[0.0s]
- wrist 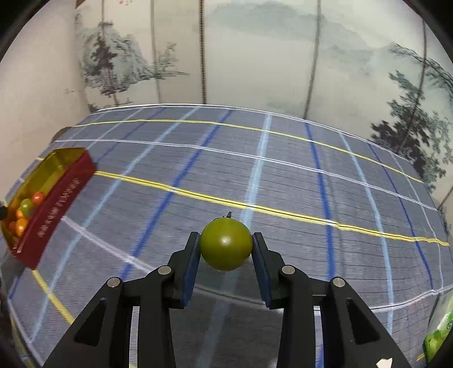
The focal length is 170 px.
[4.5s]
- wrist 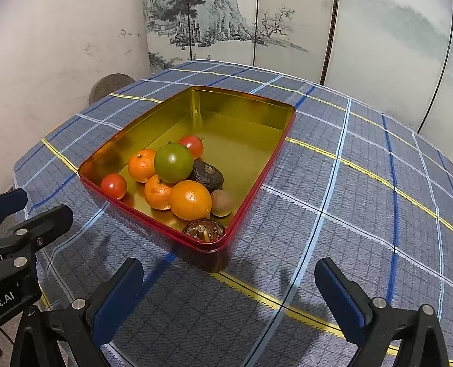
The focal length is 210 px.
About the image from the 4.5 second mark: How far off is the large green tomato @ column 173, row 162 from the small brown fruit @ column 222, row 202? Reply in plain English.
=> It's about 0.056m.
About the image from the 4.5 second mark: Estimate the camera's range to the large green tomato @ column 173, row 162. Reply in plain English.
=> That's 0.172m.
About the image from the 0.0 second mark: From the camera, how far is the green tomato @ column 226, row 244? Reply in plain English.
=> Maybe 0.099m.
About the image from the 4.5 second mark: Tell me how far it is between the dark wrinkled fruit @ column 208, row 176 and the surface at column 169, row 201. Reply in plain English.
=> 0.046m or so.
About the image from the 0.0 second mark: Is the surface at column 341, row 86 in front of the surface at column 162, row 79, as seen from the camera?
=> yes
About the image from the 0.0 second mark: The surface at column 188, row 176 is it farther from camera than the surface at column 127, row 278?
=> yes
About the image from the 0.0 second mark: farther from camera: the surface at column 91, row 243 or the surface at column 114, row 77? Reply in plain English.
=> That's the surface at column 114, row 77.
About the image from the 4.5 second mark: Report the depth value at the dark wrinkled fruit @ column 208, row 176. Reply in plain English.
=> The camera is 0.198m from the dark wrinkled fruit @ column 208, row 176.
